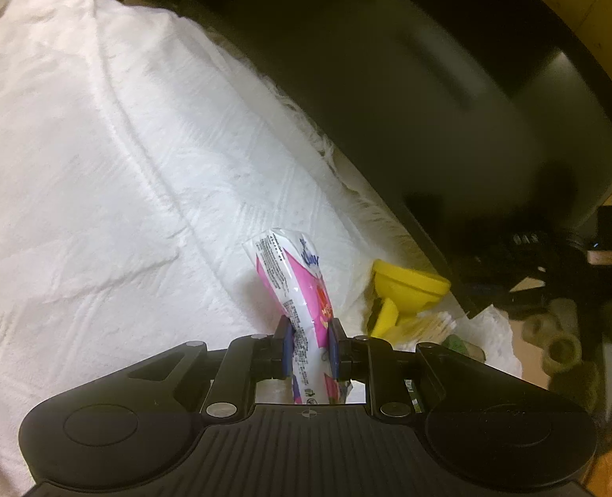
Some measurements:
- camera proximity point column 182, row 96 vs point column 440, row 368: Point column 440, row 368
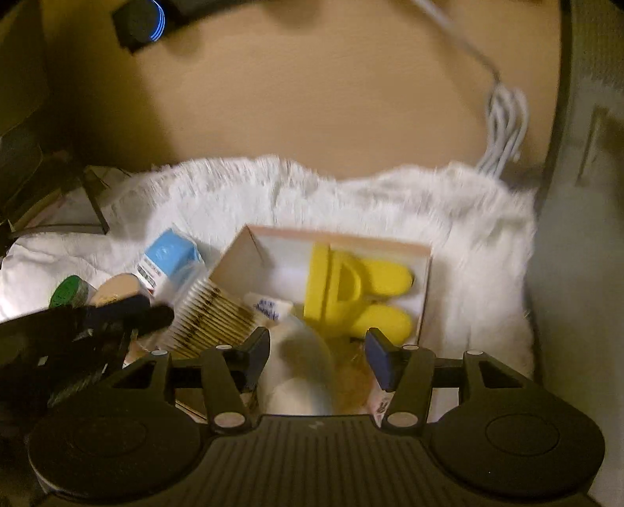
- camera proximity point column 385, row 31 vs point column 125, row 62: Point column 385, row 31
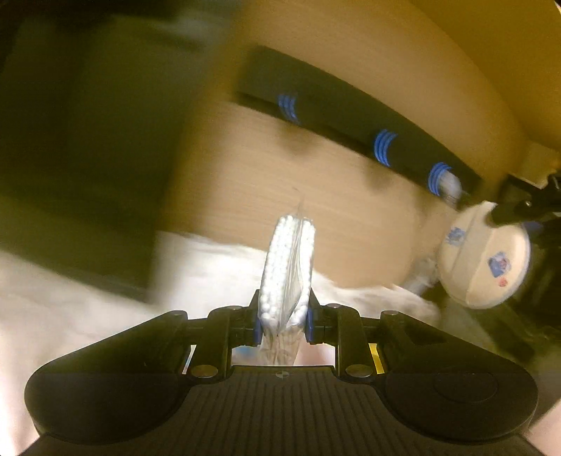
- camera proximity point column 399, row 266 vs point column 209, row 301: Point column 209, row 301
